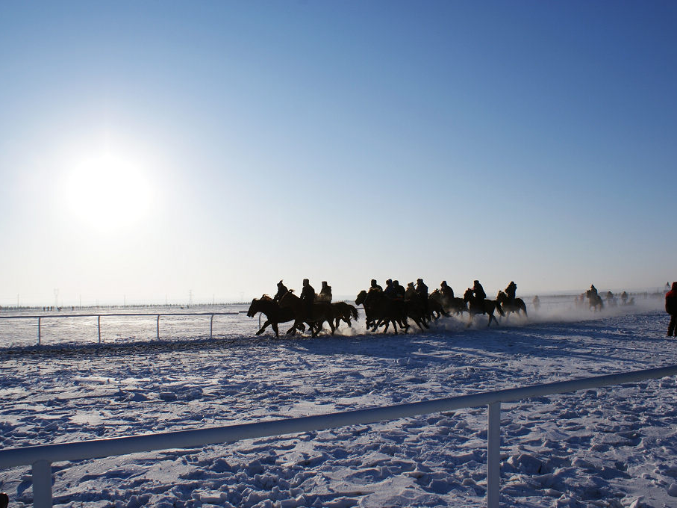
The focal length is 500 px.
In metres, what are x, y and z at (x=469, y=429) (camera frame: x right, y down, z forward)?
(1.49, 1.99, 5.67)

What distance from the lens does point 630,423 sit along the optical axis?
5733 mm

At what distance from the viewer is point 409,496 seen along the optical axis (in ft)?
12.8

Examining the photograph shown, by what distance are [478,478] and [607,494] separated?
97cm

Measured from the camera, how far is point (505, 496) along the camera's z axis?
12.6 ft

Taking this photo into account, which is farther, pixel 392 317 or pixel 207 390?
pixel 392 317

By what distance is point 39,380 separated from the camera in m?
9.36

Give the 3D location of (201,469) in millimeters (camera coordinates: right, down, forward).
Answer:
(-1248, 1971, 4560)

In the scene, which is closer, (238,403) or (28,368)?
(238,403)

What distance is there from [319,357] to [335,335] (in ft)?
25.6

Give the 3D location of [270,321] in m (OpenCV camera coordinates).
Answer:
(-2.55, 2.55, 18.75)

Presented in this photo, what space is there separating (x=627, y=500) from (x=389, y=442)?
7.23 feet

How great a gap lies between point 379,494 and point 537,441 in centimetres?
208

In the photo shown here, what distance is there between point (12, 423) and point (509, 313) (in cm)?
2379

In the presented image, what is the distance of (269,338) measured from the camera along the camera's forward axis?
1821cm

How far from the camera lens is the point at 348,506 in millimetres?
3782

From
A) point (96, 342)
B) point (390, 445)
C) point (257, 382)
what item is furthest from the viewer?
point (96, 342)

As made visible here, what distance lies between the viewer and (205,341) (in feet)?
57.0

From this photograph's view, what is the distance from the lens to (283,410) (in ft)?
21.5

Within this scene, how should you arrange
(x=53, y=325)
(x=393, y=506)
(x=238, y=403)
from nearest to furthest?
1. (x=393, y=506)
2. (x=238, y=403)
3. (x=53, y=325)

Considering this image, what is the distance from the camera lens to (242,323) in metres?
30.0

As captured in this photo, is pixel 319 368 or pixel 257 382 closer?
pixel 257 382

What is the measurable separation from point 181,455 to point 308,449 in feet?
4.15
